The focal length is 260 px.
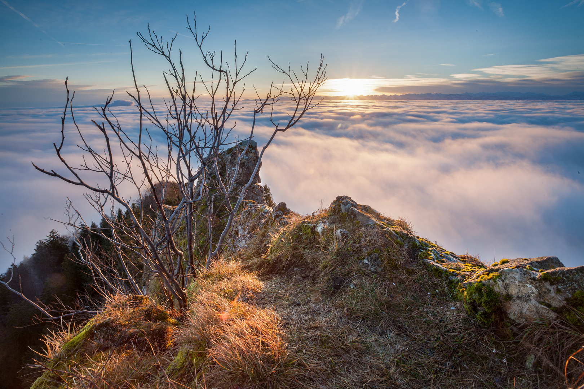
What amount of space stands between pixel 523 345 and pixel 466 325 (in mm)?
571

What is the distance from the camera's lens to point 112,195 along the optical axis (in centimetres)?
317

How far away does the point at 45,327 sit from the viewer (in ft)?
57.7

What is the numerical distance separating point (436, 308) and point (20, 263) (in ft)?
134

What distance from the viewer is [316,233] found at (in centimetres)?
579

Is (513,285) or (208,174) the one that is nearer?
(513,285)

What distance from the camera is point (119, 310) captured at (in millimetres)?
3848

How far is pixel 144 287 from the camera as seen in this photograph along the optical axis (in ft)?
39.9

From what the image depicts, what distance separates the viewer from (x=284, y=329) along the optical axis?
11.5 feet

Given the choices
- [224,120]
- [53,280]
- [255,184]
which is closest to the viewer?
[224,120]

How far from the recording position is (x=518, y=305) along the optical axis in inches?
126

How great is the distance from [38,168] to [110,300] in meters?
2.45

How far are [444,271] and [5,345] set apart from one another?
27.4 metres

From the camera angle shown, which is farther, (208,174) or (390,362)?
(208,174)

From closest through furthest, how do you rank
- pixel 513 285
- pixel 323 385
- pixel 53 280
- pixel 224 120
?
pixel 323 385 < pixel 513 285 < pixel 224 120 < pixel 53 280

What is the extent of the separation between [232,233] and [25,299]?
546 centimetres

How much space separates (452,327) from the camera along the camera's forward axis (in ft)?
11.3

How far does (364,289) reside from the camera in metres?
4.21

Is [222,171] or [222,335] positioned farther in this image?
[222,171]

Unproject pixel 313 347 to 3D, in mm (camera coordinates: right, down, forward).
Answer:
(275, 1936, 3219)

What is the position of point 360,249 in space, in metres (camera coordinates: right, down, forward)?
(1.34, 1.08, 4.96)

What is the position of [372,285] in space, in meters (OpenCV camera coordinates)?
(1.34, 1.52, 4.26)

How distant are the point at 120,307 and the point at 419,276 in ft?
15.7
